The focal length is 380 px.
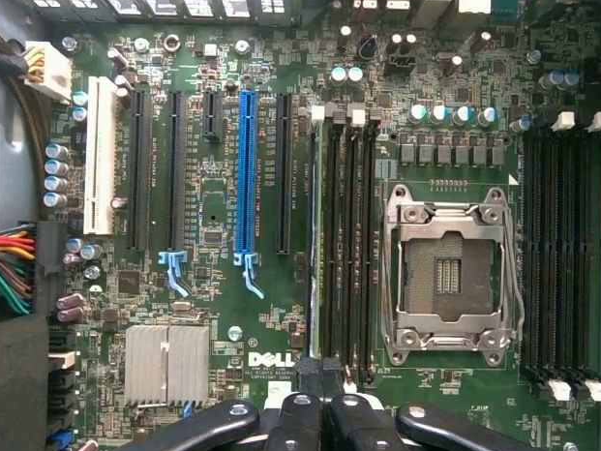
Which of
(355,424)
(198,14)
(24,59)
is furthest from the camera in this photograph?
(198,14)

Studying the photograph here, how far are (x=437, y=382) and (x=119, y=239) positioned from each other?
20.2 centimetres

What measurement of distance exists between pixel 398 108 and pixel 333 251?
9.1 centimetres

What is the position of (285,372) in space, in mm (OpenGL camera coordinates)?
(-9, -84, -218)

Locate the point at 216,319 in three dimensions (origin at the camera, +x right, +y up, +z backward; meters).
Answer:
(-0.048, -0.054, -0.218)

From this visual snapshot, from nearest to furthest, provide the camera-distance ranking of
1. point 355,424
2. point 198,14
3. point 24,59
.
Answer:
point 355,424
point 24,59
point 198,14

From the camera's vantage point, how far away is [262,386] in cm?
21.7

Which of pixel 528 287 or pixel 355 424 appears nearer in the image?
pixel 355 424

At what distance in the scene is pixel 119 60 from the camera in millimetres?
212

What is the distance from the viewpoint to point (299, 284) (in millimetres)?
219

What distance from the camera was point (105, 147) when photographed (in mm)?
212

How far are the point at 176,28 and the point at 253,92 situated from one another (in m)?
0.063

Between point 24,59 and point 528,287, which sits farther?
point 528,287

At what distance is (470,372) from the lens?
21.9 centimetres

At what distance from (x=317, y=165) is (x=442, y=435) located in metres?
0.136

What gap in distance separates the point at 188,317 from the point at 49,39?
182mm

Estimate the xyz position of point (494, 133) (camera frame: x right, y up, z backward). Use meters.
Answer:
(0.114, 0.054, -0.223)

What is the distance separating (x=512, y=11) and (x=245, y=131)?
0.560ft

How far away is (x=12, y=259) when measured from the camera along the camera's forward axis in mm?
186

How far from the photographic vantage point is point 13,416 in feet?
0.554

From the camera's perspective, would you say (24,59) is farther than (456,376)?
No

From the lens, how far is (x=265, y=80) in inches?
8.74

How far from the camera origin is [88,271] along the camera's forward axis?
21.5 cm
